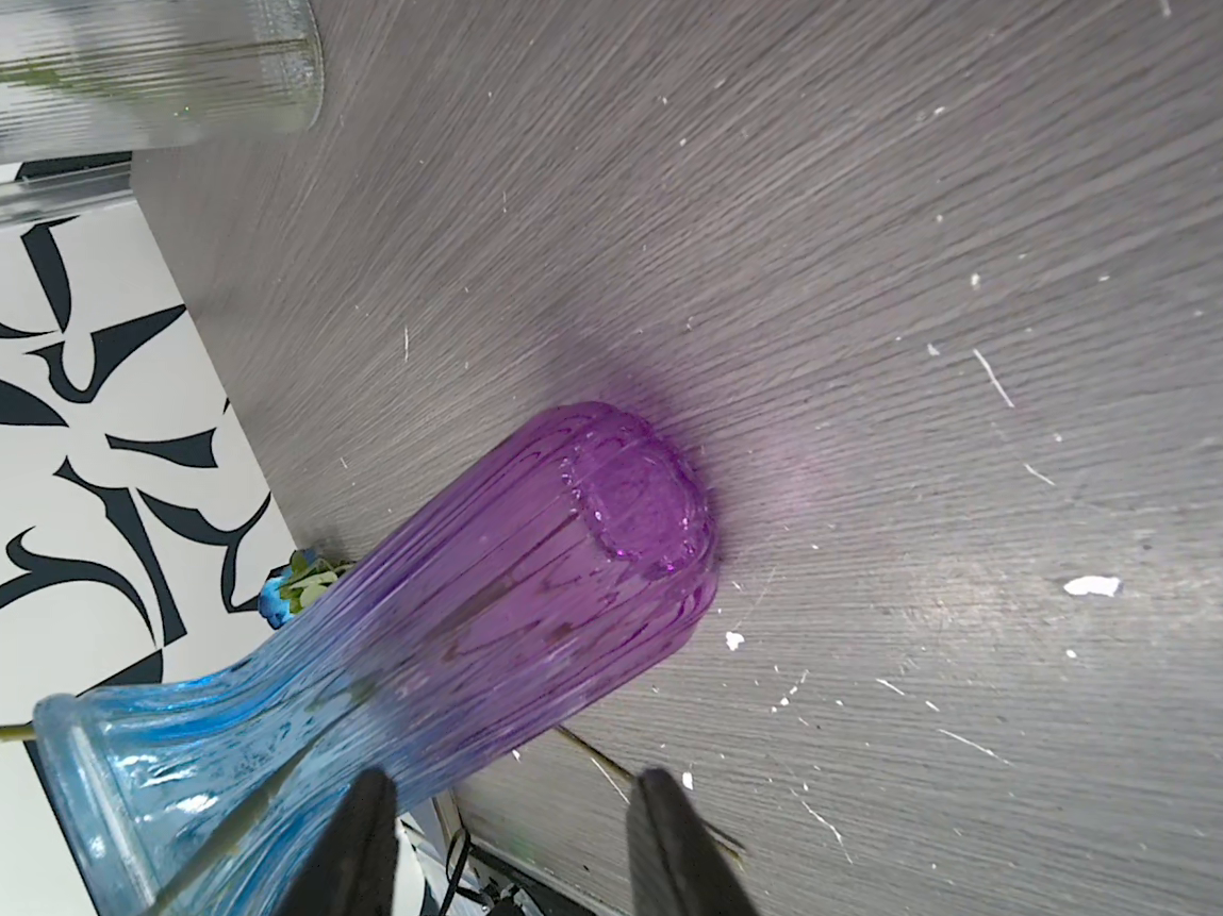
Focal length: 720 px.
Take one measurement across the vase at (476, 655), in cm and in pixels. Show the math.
Real size ≈ 21.2 cm
Opposite edges: (86, 881), (712, 520)
Size in the image = √((712 − 86)² + (881 − 520)²) = 723 px
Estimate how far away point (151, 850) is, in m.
0.176
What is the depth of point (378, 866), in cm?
7.8
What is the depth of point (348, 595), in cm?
23.8
